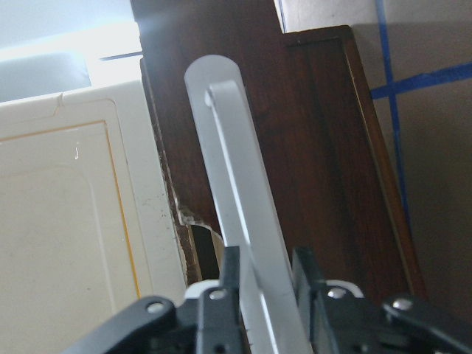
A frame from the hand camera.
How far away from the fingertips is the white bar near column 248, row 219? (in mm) 25 mm
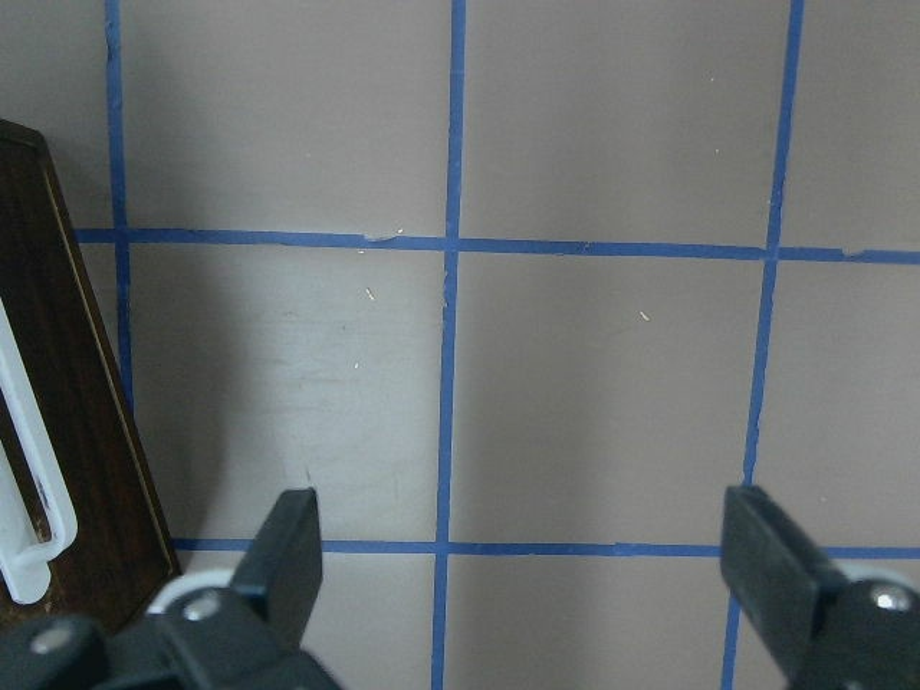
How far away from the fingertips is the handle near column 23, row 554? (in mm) 303 mm
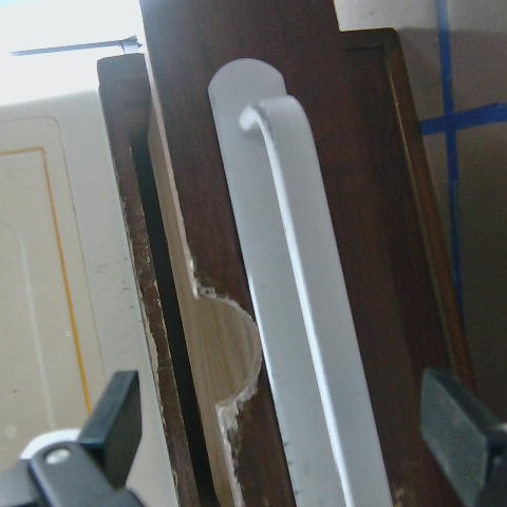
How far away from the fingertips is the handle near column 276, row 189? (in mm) 62 mm
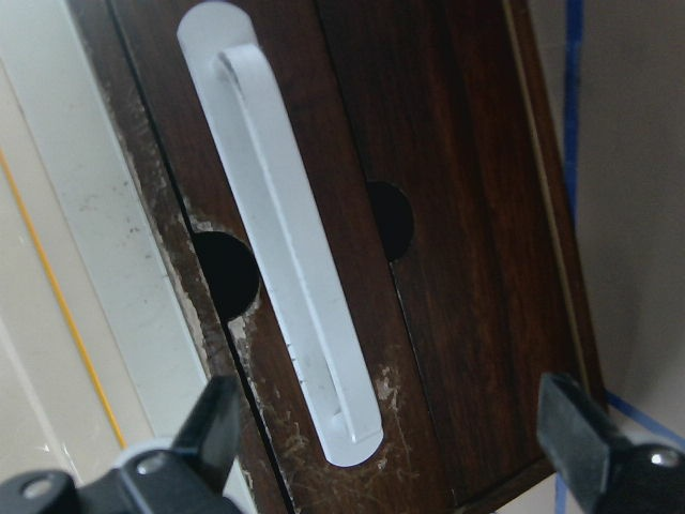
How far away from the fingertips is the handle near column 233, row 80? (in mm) 113 mm
